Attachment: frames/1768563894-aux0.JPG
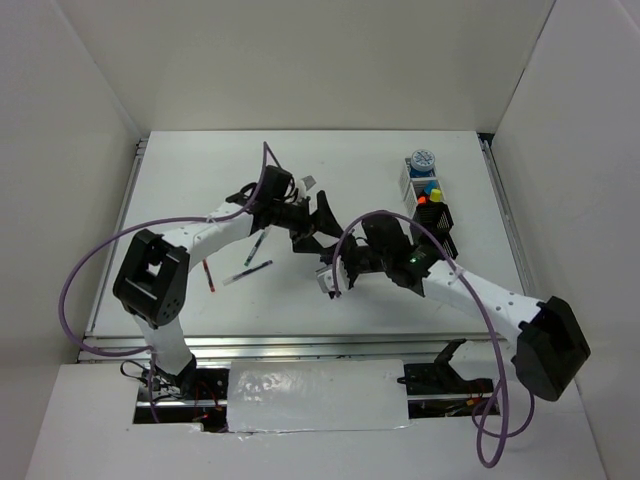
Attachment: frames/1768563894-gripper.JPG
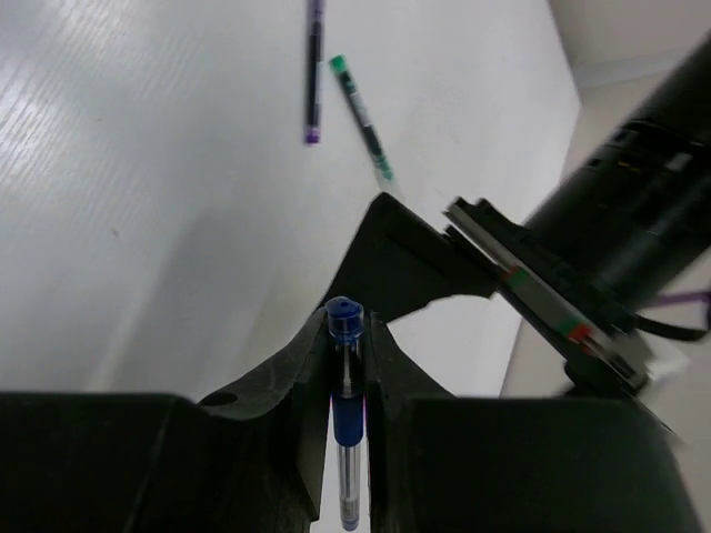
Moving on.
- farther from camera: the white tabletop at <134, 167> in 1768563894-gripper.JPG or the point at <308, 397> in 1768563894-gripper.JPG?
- It would be the white tabletop at <134, 167> in 1768563894-gripper.JPG.
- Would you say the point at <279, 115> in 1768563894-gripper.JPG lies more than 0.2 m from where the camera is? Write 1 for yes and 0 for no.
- 1
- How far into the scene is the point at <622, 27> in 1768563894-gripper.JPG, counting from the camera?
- 0.676 m or so.
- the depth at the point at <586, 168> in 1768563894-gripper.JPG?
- Depth: 0.169 m.
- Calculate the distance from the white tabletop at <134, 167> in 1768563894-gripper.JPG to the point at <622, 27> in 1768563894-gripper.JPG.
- About 0.757 m.
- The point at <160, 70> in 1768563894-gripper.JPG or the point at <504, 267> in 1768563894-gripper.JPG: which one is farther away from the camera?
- Farther: the point at <160, 70> in 1768563894-gripper.JPG
